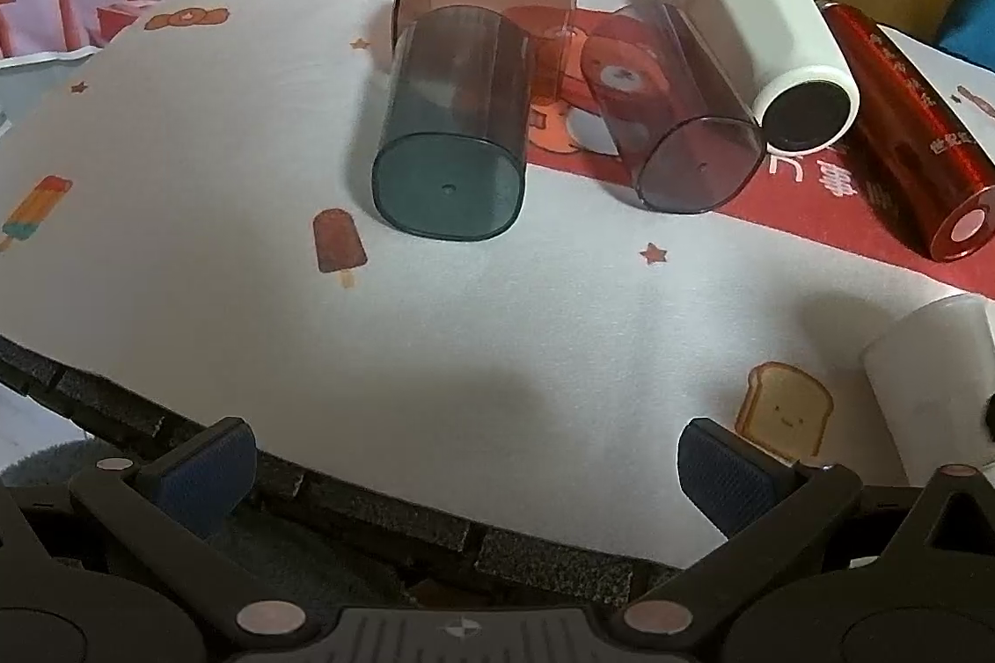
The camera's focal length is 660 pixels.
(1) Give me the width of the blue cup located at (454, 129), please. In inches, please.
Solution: Approx. 2.3 in
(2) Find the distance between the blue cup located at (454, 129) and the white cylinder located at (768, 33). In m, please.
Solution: Approx. 0.200 m
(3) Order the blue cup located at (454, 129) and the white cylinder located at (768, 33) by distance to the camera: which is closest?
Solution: The blue cup
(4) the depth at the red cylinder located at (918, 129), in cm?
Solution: Approx. 30.5 cm
